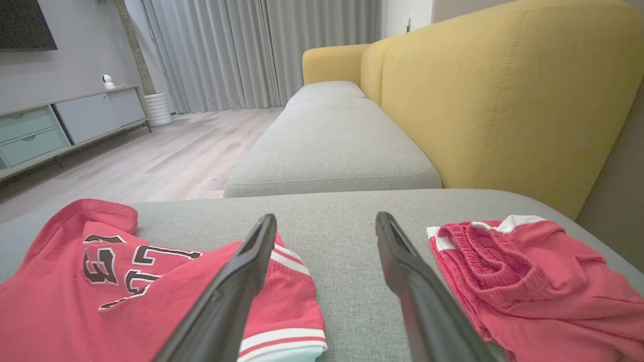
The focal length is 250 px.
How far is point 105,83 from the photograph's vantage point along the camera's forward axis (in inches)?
91.95

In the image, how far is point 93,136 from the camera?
2.027 meters

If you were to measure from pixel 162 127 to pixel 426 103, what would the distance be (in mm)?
3165

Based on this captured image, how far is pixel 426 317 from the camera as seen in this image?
0.064m

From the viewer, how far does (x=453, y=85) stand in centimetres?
58.8

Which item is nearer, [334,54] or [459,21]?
[459,21]

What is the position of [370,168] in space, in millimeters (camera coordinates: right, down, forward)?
(115, -79, 596)

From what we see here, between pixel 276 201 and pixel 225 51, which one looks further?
pixel 225 51

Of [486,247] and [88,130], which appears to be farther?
[88,130]

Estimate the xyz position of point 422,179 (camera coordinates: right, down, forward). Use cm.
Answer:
(23.7, -5.1, 58.6)

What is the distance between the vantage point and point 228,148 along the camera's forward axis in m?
1.999

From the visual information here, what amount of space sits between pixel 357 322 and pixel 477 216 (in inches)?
9.81

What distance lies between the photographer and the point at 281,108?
352.1 centimetres

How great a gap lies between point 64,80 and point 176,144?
1.109 meters

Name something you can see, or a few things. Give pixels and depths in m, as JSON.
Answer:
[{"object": "yellow backrest", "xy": [503, 91], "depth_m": 0.454}, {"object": "garment", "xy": [76, 296], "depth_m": 0.245}]

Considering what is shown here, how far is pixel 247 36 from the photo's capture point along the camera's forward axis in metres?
3.173

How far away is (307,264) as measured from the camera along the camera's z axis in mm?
277

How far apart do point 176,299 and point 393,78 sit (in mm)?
1282
